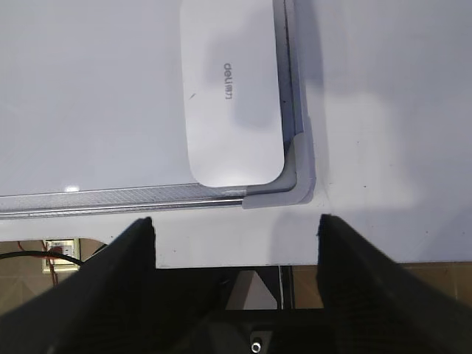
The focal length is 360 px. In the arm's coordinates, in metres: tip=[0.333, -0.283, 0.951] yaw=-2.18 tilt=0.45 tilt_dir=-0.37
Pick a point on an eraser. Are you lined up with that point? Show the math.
Eraser: at (231, 88)
Going straight down, the gripper lands at: (251, 201)
Gap right in the image ≈ -0.012 m
Gap up in the image ≈ 0.075 m
Image right, in the arm's axes = (cos(yaw), sin(yaw)) = (cos(-2.18), sin(-2.18)) = (-0.572, -0.820)
Image up, in the arm's axes = (-sin(yaw), cos(yaw)) = (0.820, -0.572)
Move = gap right × image right + gap up × image up = -0.012 × (-0.572, -0.820) + 0.075 × (0.820, -0.572) = (0.068, -0.033) m
Goal = tip + move = (0.333, -0.283) + (0.068, -0.033) = (0.401, -0.316) m
Length of the move = √(0.068² + (-0.033)²) = 0.076 m
Lined up (within 0.02 m)? 0.076 ≥ 0.02, so no
